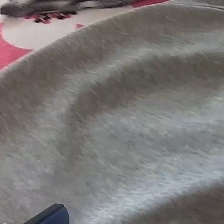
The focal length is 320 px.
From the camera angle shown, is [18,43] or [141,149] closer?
[141,149]

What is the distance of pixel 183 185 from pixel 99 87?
0.122 m

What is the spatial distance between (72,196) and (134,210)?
0.049 metres

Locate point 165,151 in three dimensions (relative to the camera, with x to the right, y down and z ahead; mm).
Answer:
(38, 29, 226)

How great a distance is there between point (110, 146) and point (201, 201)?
86 millimetres

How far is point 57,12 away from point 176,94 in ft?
0.755

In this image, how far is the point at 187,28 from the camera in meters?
0.344

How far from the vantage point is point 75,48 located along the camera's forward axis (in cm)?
29.1

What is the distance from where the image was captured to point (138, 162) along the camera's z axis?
0.223 meters

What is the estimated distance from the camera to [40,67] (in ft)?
0.894

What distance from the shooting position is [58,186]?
212 mm

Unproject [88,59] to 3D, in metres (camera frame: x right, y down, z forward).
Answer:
(-0.023, -0.048, 0.290)

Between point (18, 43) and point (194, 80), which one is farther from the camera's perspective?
point (18, 43)

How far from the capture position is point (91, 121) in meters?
0.253

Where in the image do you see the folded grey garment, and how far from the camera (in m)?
(134, 114), 0.261 m

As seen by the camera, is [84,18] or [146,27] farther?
[84,18]

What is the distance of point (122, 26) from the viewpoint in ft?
1.046

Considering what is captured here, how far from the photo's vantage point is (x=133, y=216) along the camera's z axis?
0.574ft
